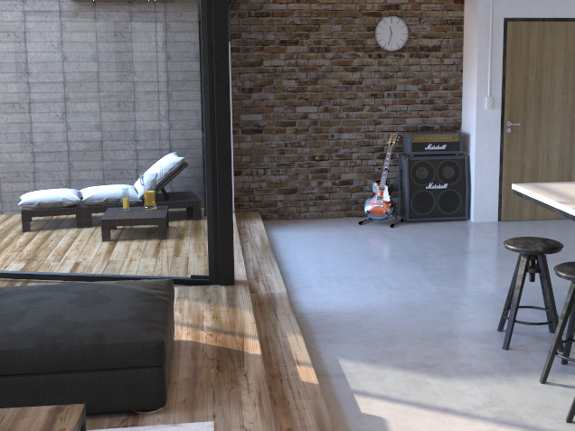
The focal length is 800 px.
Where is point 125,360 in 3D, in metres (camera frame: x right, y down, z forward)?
(-0.70, 0.63, 3.52)

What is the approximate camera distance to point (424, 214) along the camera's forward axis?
8.44 meters

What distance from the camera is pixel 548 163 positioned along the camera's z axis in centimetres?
836

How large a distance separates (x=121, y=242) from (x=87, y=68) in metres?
1.22

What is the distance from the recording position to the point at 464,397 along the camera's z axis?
4167 mm

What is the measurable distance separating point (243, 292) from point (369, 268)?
5.29 feet

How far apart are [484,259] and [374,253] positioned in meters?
0.97

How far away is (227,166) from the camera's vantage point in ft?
17.7

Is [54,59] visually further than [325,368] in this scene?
Yes

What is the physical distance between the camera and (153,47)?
5.36 metres

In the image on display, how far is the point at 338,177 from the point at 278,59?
142 cm

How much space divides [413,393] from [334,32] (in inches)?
197

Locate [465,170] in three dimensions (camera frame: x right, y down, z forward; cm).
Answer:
(189, -48, 843)

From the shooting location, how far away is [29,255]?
5.84m

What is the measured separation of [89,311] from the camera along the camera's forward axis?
12.5 feet

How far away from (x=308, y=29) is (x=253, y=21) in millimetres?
579

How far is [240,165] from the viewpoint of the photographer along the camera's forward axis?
8516 mm

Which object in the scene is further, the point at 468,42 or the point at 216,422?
the point at 468,42

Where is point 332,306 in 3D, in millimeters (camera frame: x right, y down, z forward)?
(318, 646, 5697)

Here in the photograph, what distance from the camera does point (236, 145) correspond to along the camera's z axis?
8.47 metres

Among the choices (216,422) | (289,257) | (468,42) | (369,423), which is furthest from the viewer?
(468,42)

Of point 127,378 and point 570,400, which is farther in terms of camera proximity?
point 570,400

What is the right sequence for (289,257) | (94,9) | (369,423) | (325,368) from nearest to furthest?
(369,423) → (325,368) → (94,9) → (289,257)
